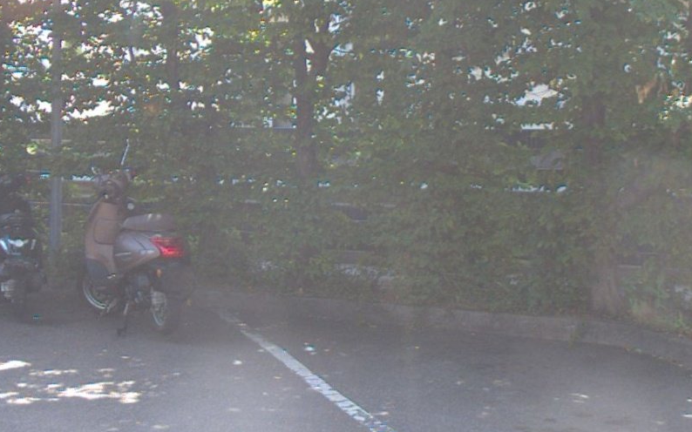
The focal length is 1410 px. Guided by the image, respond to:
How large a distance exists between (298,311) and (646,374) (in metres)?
3.37

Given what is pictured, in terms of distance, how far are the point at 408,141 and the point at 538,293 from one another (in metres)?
1.47

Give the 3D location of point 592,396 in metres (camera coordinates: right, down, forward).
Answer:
(1.41, 0.99, 8.29)

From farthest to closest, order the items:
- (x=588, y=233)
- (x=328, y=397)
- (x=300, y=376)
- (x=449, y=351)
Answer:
(x=588, y=233) > (x=449, y=351) > (x=300, y=376) > (x=328, y=397)

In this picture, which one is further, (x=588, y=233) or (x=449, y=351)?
(x=588, y=233)

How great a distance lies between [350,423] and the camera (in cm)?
751

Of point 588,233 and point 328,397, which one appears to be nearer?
point 328,397

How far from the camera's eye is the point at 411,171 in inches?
435

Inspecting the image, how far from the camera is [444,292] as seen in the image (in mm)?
11046

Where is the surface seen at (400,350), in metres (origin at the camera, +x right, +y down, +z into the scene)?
(0.37, 0.88, 9.76)

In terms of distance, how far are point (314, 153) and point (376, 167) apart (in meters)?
0.83

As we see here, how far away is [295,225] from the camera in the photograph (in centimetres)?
1165

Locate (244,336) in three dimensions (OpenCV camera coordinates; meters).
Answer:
(-0.73, 0.83, 10.16)

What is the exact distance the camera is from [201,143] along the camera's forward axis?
465 inches

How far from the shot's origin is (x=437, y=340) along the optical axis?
1019 centimetres

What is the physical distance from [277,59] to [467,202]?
1996 mm

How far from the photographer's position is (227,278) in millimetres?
12266

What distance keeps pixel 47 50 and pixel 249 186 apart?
3096mm

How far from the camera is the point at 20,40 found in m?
14.0

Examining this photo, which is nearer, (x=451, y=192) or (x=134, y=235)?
(x=134, y=235)

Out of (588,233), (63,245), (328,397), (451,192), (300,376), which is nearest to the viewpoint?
(328,397)

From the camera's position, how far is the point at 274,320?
11.0 meters

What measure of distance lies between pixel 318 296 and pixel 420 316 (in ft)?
3.12
